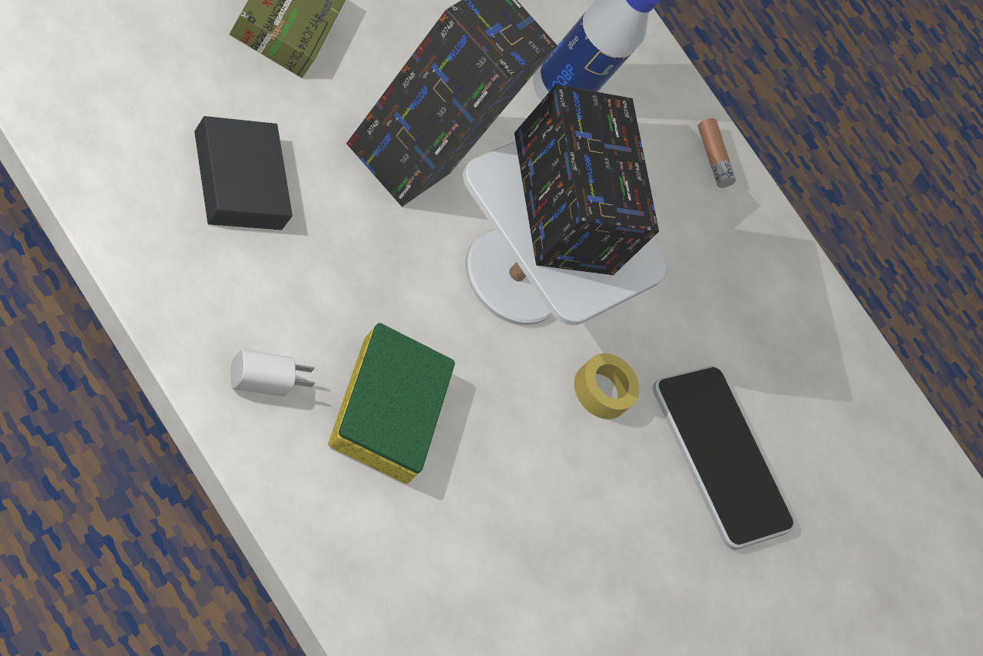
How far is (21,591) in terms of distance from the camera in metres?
2.098

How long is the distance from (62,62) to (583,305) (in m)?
0.453

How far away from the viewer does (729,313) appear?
5.790 ft

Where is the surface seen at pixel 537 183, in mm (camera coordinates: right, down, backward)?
(36, -114, -1564)

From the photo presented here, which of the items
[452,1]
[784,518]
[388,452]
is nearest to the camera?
[388,452]

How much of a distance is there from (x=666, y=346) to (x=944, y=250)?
1.434 m

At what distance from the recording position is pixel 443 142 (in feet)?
5.178

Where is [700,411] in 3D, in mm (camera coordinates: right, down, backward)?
(178, 71, -1684)

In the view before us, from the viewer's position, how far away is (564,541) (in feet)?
5.138

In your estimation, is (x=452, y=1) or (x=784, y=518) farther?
(x=452, y=1)

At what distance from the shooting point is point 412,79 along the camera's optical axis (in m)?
1.565

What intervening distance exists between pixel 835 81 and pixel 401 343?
171.4 cm

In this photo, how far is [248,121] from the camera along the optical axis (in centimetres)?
158.5

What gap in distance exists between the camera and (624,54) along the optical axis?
1714mm

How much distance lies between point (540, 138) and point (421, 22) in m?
0.247

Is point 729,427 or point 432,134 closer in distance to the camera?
point 432,134

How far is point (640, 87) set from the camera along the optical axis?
184.8 centimetres
